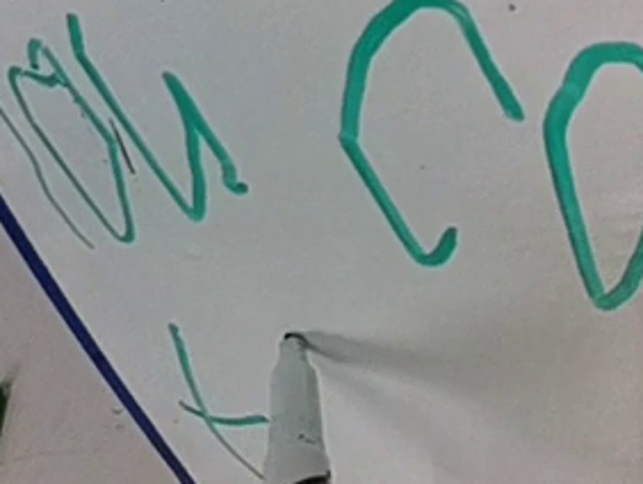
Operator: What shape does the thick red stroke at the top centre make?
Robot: That stroke is green rather than red, and it makes a curved shape like a letter C.
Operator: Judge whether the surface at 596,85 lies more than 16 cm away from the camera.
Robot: No
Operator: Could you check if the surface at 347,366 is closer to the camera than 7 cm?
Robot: No
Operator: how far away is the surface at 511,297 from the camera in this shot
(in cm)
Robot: 10.7 cm
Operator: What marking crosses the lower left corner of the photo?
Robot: a straight dark blue diagonal line
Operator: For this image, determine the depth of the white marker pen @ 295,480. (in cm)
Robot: 10.4 cm
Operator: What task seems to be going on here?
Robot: Someone or something seems to be writing on a white surface with a marker.
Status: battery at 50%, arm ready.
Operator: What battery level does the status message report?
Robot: The status message reports a battery level of 50%.
